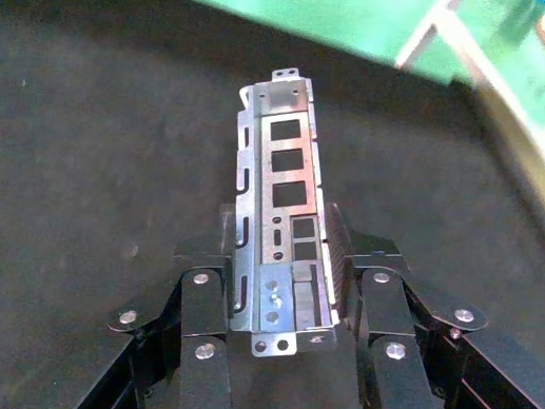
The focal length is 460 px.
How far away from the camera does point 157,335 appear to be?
4.12 inches

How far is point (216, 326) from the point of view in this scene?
0.10 metres

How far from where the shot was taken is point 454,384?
0.10 metres

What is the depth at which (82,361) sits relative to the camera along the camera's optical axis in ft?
0.29

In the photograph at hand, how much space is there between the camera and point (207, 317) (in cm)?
10.2

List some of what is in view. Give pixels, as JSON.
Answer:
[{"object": "black container", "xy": [17, 169]}]

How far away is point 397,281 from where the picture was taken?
0.377 ft

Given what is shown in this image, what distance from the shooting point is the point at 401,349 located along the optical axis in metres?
0.09

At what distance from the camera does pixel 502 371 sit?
8.7 centimetres

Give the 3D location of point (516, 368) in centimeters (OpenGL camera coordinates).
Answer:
(4.7, -3.2, -8.8)

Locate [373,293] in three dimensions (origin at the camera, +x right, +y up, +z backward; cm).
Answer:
(2.4, -2.1, -11.0)
